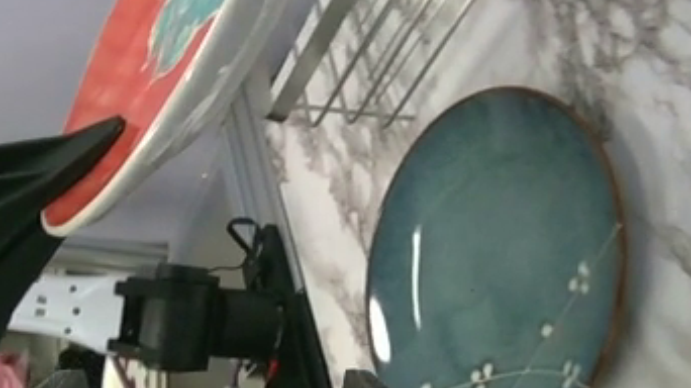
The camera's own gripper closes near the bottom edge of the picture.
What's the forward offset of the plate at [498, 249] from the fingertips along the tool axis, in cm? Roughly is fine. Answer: Approx. 22 centimetres.
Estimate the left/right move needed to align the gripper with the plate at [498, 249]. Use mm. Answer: Close to 153 millimetres to the right.
